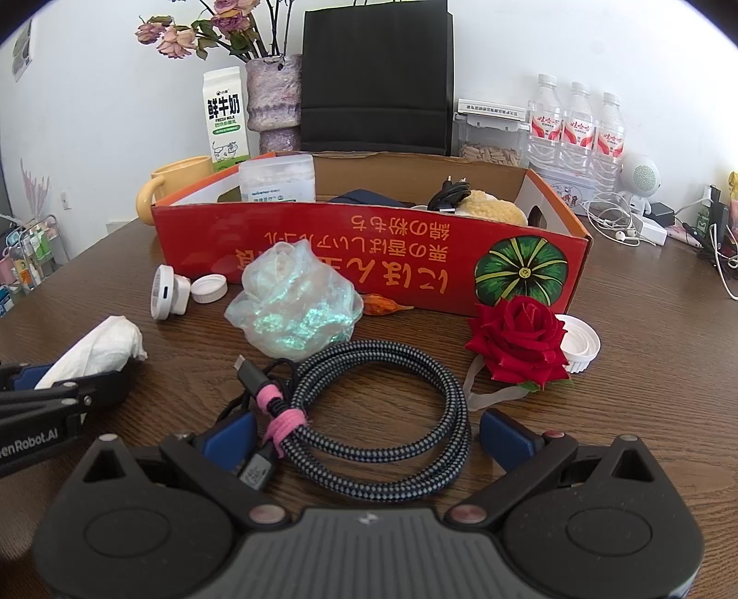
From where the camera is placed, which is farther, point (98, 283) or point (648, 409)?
point (98, 283)

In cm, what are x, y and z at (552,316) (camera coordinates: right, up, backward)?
(9.6, 0.9, -16.2)

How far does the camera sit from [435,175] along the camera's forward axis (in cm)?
37.6

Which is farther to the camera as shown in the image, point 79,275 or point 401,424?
point 79,275

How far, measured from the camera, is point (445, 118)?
44.7 centimetres

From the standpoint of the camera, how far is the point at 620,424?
0.15 metres

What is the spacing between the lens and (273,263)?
0.560 ft

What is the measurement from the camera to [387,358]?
178 millimetres

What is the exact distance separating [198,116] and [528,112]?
0.76 meters

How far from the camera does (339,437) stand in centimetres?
15.3

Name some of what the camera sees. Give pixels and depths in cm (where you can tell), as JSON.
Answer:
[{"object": "coiled braided cable", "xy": [369, 415]}, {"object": "white lid", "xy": [581, 343], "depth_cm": 18.4}]

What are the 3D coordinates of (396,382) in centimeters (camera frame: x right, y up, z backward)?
(1.4, -2.6, -18.0)

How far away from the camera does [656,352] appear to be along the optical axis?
197 mm

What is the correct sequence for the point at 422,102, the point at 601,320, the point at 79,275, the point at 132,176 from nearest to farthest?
the point at 601,320
the point at 79,275
the point at 422,102
the point at 132,176

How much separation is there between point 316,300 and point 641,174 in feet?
2.01

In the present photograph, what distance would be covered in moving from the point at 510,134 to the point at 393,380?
455mm

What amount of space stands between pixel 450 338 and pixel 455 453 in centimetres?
9.6

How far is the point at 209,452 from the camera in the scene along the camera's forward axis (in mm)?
89
